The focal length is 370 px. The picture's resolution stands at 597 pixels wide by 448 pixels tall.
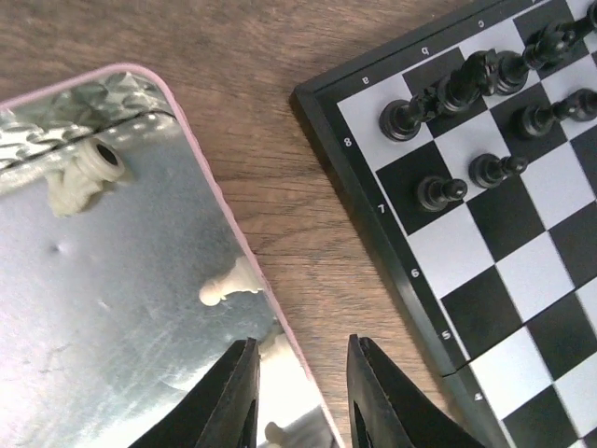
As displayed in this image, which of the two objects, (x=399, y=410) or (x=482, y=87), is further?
(x=482, y=87)

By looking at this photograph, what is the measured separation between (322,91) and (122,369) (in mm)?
142

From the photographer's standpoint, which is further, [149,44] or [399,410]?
[149,44]

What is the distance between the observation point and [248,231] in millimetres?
163

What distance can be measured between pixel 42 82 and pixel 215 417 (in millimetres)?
157

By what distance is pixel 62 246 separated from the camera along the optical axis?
147mm

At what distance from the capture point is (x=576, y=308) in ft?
0.569

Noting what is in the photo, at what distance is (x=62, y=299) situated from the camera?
0.147 m

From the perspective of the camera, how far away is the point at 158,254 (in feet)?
0.502

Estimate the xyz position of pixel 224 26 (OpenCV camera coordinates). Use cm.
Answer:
(-3.5, -8.9, 16.2)

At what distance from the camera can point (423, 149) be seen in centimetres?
16.0

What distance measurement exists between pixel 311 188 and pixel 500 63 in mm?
99

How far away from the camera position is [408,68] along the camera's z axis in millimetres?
159

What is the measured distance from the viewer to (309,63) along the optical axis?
0.168 metres

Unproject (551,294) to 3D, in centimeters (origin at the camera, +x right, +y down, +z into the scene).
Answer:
(11.8, 3.2, 17.1)

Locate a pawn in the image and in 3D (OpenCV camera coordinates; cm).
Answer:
(229, 283), at (-3.0, 2.3, 15.0)

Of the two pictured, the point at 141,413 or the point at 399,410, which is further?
the point at 141,413

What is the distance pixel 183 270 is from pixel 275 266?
0.040m
